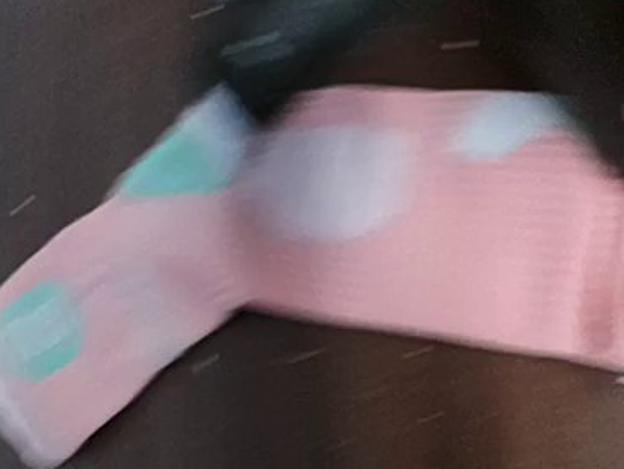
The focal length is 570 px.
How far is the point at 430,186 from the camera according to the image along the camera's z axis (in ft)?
0.60

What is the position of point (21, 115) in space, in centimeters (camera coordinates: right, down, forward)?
(-16.8, -7.3, 30.2)

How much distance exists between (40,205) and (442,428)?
0.23 meters

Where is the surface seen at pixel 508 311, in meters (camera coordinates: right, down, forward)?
(0.061, 0.023, 0.168)

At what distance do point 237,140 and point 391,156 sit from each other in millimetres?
63

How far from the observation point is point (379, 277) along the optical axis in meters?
0.19

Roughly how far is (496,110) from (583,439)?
0.355 ft

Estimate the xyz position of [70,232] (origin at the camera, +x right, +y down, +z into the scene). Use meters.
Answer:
(-0.112, -0.003, 0.251)

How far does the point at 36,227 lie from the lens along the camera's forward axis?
0.28 meters

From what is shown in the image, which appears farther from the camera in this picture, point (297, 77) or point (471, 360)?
point (471, 360)

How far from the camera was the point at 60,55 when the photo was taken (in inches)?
11.49

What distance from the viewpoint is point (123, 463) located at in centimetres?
23.5

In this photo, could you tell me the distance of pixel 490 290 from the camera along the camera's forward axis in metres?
0.17

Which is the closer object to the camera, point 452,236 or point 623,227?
point 623,227

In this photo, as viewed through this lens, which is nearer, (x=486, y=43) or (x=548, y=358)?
(x=548, y=358)

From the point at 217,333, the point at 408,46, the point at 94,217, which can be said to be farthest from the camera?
the point at 94,217

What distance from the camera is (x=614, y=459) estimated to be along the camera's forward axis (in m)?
0.15

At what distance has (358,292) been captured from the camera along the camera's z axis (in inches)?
7.47

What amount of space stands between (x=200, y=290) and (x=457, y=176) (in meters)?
0.10

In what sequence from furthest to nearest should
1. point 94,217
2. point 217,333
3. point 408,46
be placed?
point 94,217 → point 217,333 → point 408,46

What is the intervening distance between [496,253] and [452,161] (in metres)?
0.03

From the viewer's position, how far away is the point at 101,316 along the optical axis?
236mm
